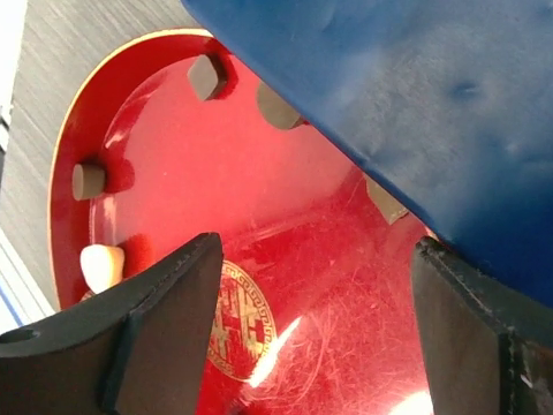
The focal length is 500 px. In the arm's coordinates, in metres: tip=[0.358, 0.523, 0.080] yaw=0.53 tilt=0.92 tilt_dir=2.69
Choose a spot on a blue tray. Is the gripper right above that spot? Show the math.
Blue tray: at (546, 58)
Spot straight below the gripper: (393, 217)
Offset right in the picture ~ 0.064 m
Offset up in the picture ~ 0.050 m
Picture right, in the arm's axes = (cos(yaw), sin(yaw)) = (cos(0.53), sin(0.53)) = (0.863, 0.506)
Picture up, in the arm's axes = (-sin(yaw), cos(yaw)) = (-0.506, 0.863)
Move = offset right * picture right + offset up * picture up = 0.064 * (0.863, 0.506) + 0.050 * (-0.506, 0.863) = (0.030, 0.076) m
Goal = tip + move = (0.358, 0.523) + (0.030, 0.076) = (0.388, 0.599) m
Distance to move = sqrt(0.030**2 + 0.076**2) = 0.082 m
Lined up (within 0.02 m)? 0.082 >= 0.02, so no
